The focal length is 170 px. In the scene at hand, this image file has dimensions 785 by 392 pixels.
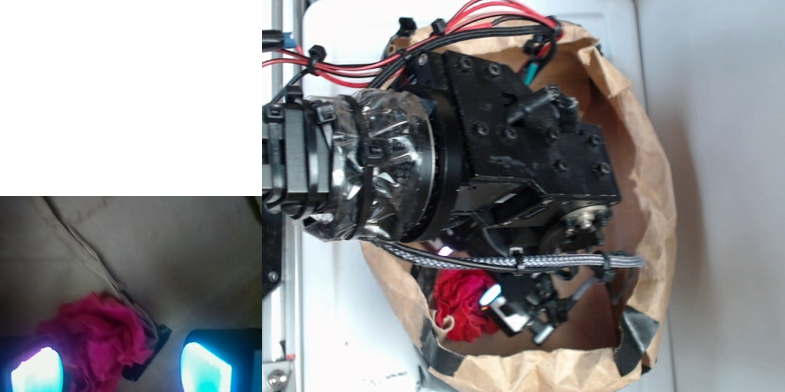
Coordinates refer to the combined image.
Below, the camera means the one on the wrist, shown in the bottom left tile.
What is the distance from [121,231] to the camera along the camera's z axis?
0.321ft

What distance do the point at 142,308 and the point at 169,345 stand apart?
36 millimetres

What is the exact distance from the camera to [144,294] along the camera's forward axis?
0.111 meters

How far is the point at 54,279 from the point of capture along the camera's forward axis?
10.4cm

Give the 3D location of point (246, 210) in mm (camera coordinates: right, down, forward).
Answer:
(68, -49, 97)

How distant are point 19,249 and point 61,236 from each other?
29 mm

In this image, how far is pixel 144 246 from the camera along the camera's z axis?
0.333ft

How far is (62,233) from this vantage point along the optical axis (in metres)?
0.095

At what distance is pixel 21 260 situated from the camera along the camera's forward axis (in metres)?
0.099

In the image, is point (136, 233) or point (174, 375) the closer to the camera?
point (136, 233)

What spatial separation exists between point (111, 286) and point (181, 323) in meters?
0.055

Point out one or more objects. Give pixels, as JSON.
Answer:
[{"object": "red paper", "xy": [100, 338]}]

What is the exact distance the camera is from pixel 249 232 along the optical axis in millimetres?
101

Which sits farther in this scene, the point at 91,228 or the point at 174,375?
the point at 174,375

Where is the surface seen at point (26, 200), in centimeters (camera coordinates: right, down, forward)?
(-6.1, -5.5, 8.8)

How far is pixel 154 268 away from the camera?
10.6 cm

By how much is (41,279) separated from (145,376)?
105 millimetres
